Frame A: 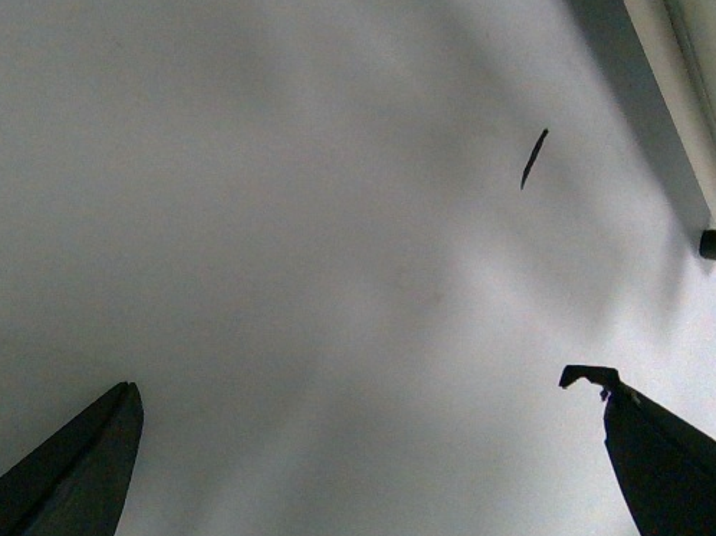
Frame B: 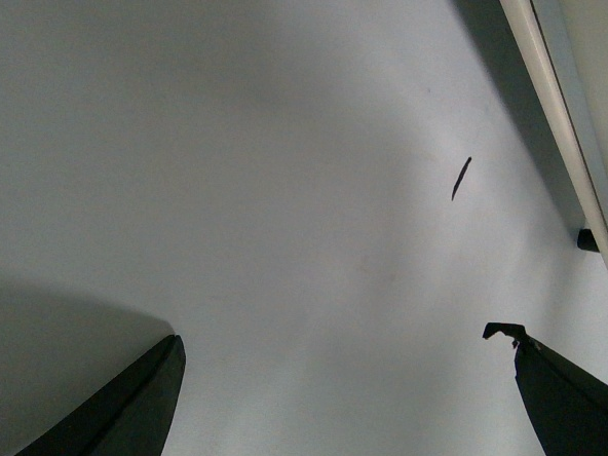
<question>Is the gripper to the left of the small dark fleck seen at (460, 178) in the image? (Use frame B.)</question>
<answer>yes</answer>
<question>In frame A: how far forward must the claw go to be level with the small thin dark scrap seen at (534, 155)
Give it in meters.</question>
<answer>0.097 m</answer>
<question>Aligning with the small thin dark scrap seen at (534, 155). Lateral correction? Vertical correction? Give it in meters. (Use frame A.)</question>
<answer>right by 0.063 m, up by 0.009 m</answer>
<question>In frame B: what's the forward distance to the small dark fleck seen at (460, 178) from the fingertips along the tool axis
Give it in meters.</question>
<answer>0.095 m</answer>
